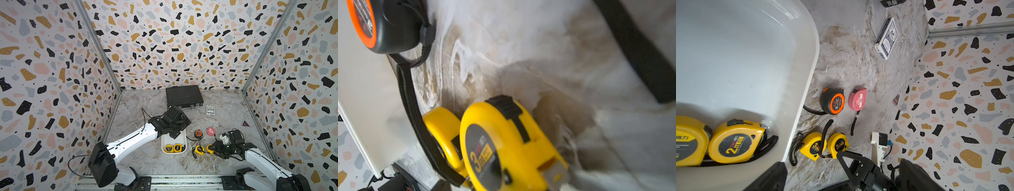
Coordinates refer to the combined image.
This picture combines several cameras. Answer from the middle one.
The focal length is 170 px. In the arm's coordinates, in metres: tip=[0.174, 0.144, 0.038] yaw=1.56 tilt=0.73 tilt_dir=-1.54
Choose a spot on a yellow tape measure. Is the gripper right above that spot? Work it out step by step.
Yellow tape measure: at (505, 157)
Going straight down, the gripper lands at: (495, 187)
Gap right in the picture ≈ 0.009 m
Gap up in the picture ≈ 0.031 m
Picture right, in the arm's axes = (cos(yaw), sin(yaw)) = (cos(1.56), sin(1.56)) = (0.011, 1.000)
Picture up, in the arm's axes = (-sin(yaw), cos(yaw)) = (-1.000, 0.011)
Move = gap right · picture right + gap up · picture up = 0.009 · (0.011, 1.000) + 0.031 · (-1.000, 0.011) = (-0.031, 0.009) m
New position = tip + move = (0.174, 0.144) + (-0.031, 0.009) = (0.143, 0.153) m
Length of the move = √((-0.031)² + 0.009²) = 0.032 m
Lined up (within 0.02 m)? 0.032 ≥ 0.02, so no
